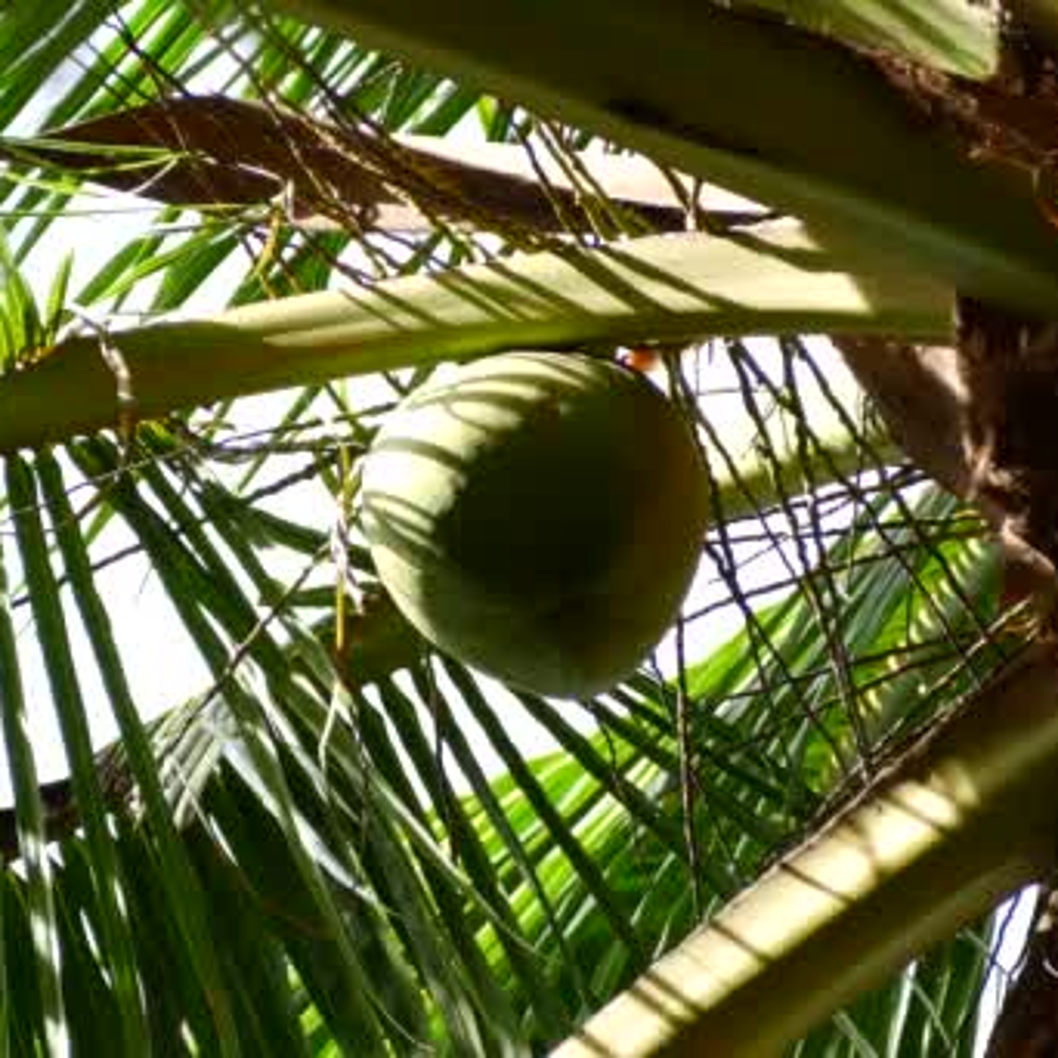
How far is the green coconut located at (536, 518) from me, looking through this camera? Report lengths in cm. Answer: 255.9 centimeters.
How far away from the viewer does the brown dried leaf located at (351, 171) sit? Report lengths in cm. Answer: 289.6 centimeters.
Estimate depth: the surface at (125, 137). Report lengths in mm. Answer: 2992 millimeters.
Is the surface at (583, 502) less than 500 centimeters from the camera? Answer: Yes.
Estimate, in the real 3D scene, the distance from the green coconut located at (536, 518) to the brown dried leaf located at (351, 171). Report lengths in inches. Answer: 16.7 inches.
